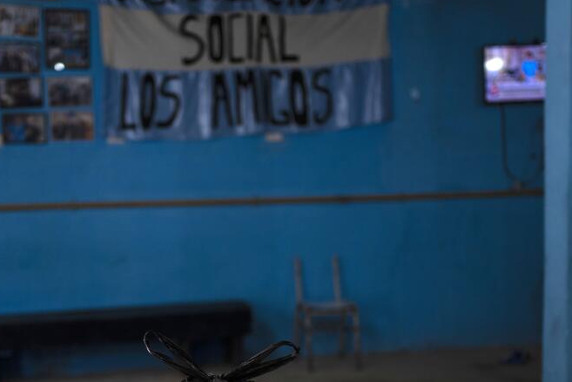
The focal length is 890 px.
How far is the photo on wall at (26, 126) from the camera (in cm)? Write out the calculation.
Edges: (1, 128), (46, 128)
True size ~ 32.8 cm
Size in pixels = 46 - 1 = 45 px
Distance from the camera = focal length * true size / size in pixels = 890 * 32.8 / 45 = 648.7 cm
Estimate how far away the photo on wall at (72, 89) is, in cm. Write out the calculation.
Edges: (47, 91), (93, 92)
True size ~ 34.0 cm
Size in pixels = sqrt((93 - 47)**2 + (92 - 91)**2) = 46 px
Distance from the camera = focal length * true size / size in pixels = 890 * 34.0 / 46 = 657.8 cm
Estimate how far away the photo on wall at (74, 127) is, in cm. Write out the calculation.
Edges: (49, 125), (94, 125)
True size ~ 33.2 cm
Size in pixels = 94 - 49 = 45 px
Distance from the camera = focal length * true size / size in pixels = 890 * 33.2 / 45 = 656.6 cm
